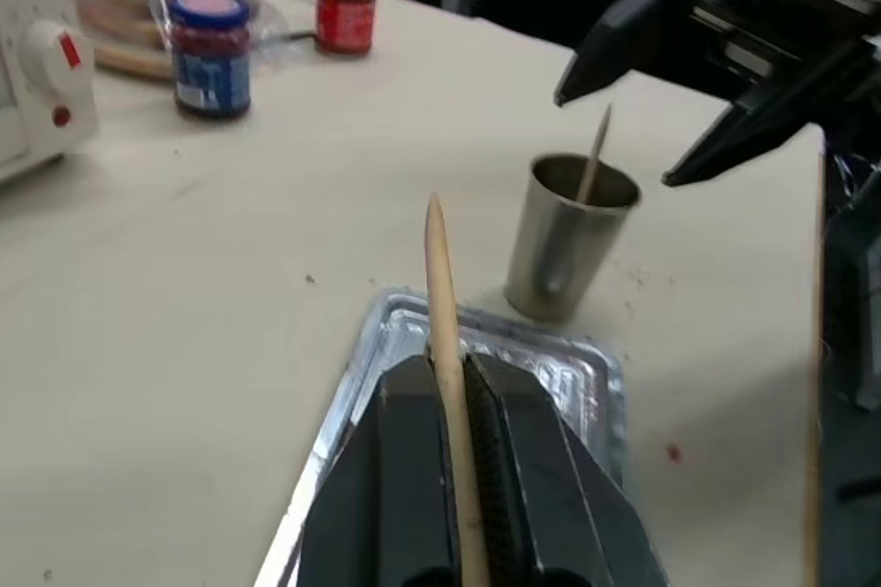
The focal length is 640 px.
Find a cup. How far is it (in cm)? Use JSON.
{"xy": [569, 235], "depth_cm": 34.8}
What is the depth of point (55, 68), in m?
0.37
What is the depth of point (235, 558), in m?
0.24
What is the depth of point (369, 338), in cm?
34.3
